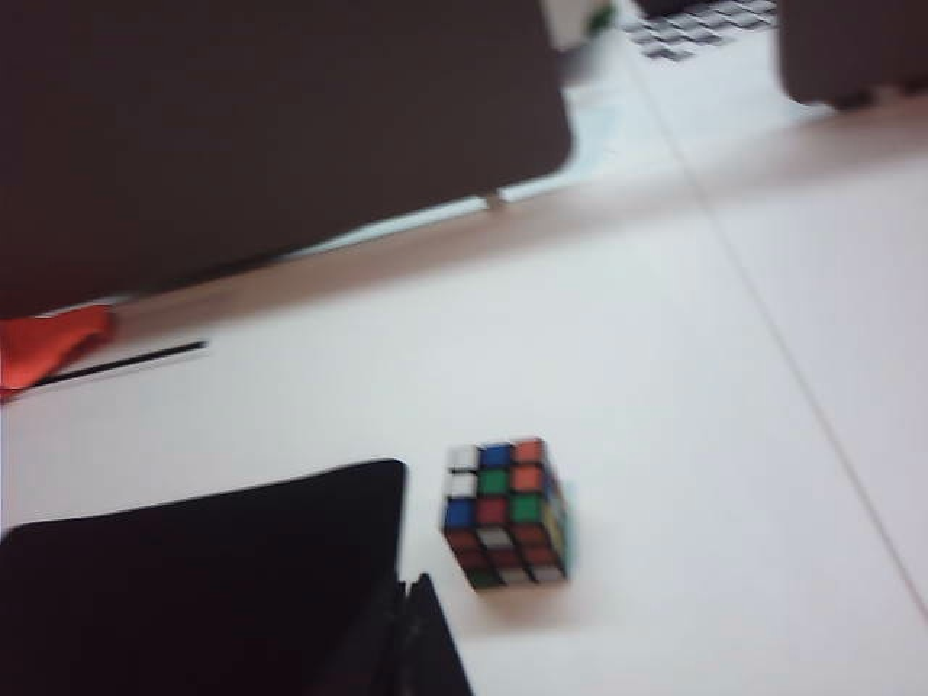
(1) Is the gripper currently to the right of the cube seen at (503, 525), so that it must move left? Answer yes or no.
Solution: no
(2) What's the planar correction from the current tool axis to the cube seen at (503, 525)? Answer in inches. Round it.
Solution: 1 inch to the right, 7 inches down
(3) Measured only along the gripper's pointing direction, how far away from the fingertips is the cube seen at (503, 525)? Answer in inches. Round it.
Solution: 7 inches
